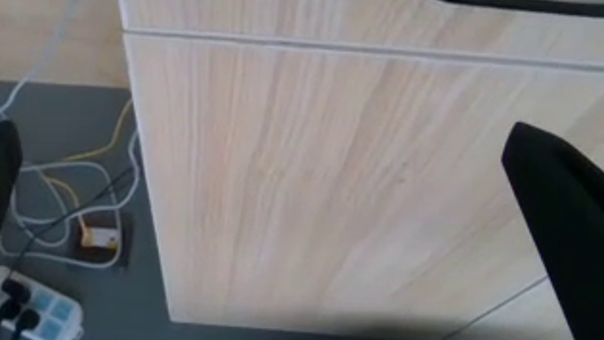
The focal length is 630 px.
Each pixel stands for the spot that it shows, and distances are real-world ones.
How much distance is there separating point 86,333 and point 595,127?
814mm

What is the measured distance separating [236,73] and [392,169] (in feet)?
0.577

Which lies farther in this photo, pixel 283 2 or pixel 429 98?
pixel 429 98

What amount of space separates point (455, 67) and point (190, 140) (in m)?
0.200

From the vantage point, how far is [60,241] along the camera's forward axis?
3.415 ft

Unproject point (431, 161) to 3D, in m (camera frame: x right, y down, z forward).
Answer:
(0.100, -0.007, 0.521)

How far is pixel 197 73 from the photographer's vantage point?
413 mm

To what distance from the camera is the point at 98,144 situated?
44.10 inches

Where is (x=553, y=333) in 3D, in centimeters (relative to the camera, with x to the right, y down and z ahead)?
(36.3, 23.9, 99.4)

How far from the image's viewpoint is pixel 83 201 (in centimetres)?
107.4

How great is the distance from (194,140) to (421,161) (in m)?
0.180

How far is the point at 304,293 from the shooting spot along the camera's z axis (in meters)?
0.840

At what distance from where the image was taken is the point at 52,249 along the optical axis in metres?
1.035

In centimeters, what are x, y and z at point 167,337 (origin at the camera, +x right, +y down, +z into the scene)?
(-21.9, 27.0, 102.0)

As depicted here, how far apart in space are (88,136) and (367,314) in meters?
0.580

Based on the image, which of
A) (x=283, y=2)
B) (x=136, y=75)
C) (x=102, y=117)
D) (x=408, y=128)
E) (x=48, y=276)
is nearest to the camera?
(x=283, y=2)

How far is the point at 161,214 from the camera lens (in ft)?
2.023

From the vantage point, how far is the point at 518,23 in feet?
1.231

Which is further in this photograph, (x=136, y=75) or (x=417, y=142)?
(x=417, y=142)

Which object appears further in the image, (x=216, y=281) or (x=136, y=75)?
(x=216, y=281)

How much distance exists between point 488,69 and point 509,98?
39 millimetres

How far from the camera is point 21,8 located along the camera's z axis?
3.235 ft

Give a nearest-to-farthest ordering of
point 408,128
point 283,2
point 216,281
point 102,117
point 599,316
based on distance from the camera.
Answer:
point 599,316, point 283,2, point 408,128, point 216,281, point 102,117
